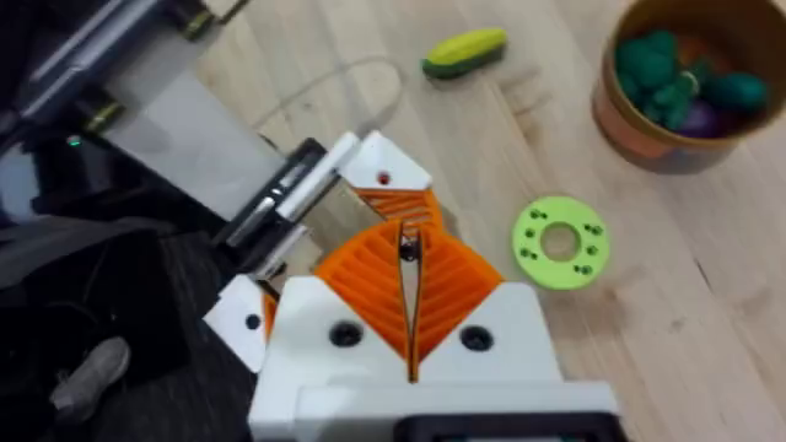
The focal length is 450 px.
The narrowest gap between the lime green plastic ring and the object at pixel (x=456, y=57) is 5.8 inches.
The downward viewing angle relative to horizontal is 79 deg.
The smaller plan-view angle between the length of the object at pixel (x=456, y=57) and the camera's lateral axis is 23 deg.
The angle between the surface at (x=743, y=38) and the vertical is 14 deg.
